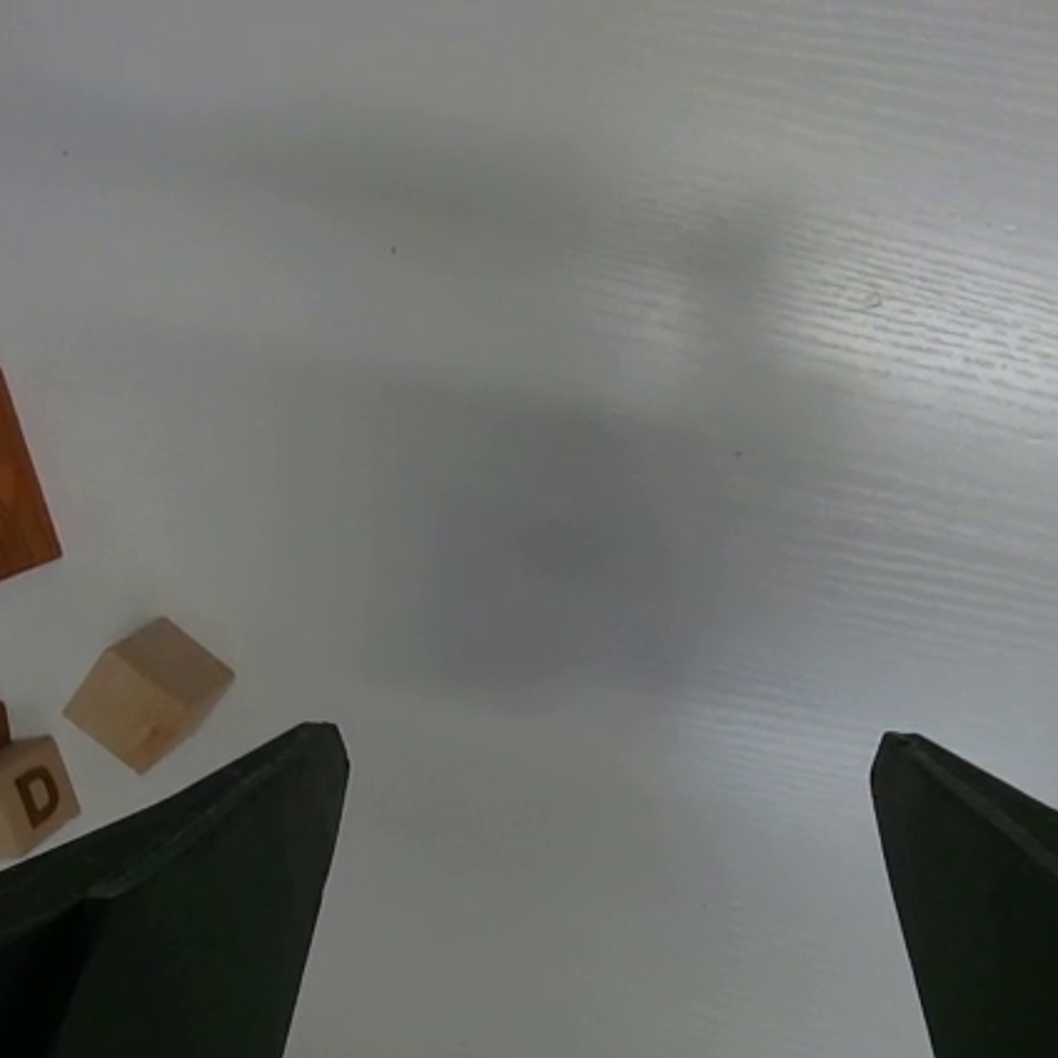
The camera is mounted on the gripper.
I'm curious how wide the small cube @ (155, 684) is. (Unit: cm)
3.3 cm.

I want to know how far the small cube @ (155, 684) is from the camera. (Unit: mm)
285 mm.

